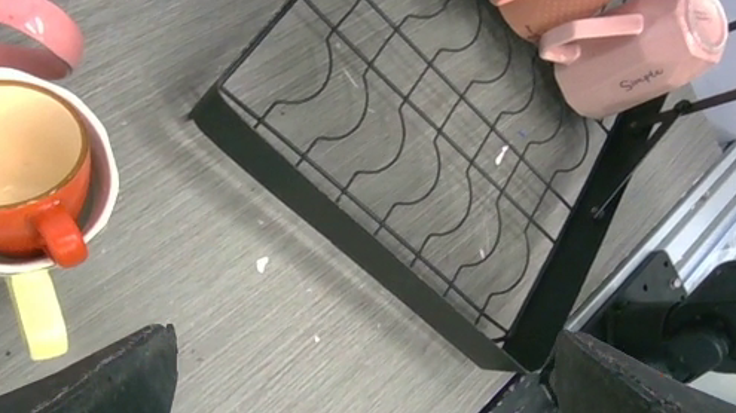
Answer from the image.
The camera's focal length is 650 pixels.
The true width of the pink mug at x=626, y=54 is 0.073 m.
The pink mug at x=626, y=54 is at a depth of 0.481 m.
